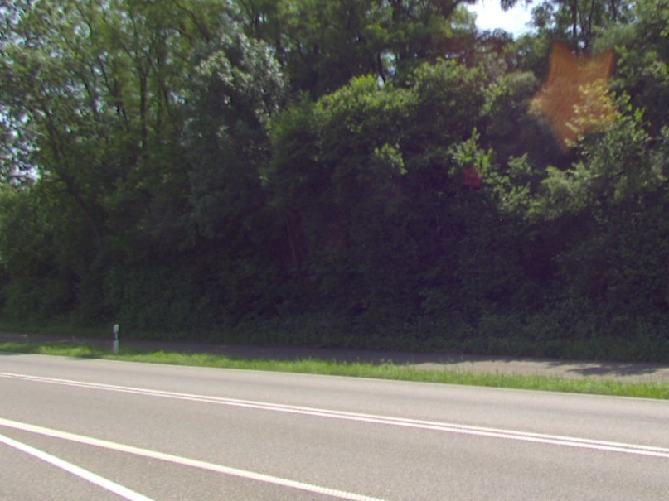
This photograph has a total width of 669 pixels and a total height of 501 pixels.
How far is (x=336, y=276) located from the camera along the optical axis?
30.0 meters

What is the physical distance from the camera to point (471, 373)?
17839 mm

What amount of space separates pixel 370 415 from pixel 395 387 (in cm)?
376

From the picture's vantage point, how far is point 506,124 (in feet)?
89.2

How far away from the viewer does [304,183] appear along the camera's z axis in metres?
29.0

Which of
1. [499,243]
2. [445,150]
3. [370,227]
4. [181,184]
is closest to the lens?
[499,243]

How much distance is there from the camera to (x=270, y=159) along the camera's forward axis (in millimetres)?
31271

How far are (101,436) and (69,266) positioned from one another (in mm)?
40253

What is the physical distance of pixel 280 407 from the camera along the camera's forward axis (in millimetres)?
12104

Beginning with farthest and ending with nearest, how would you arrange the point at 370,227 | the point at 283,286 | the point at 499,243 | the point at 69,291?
the point at 69,291, the point at 283,286, the point at 370,227, the point at 499,243

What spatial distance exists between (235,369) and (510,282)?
8.92 metres

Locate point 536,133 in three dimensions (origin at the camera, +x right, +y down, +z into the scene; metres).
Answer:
(6.65, -3.76, 26.79)

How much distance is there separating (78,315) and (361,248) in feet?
81.4

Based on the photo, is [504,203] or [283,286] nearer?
[504,203]

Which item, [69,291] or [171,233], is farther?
[69,291]

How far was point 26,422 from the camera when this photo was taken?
11.4 m

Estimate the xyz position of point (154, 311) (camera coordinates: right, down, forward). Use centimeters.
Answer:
(-844, 289, 4117)

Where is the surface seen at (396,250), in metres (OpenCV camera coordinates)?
(2.10, 0.00, 27.58)

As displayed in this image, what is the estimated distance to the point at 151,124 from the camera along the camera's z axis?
166ft

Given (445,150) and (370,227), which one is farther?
(370,227)

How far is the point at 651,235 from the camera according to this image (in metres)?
20.6

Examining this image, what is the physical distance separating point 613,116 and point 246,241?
1933 cm

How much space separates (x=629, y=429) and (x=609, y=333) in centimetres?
1283
